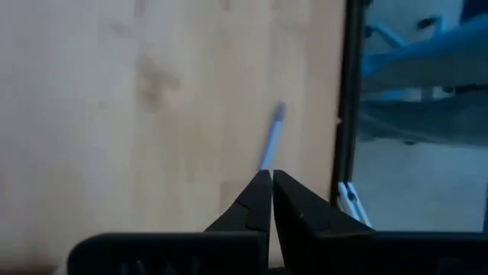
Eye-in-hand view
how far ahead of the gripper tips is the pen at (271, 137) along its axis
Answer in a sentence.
Along the gripper's pointing direction, the pen at (271, 137) lies ahead of the fingertips by 18.0 centimeters.
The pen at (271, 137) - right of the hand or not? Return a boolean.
true
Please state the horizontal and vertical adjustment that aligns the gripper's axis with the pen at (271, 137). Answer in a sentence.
The alignment correction needed for the pen at (271, 137) in gripper coordinates is 2.0 centimeters to the right and 4.3 centimeters down.
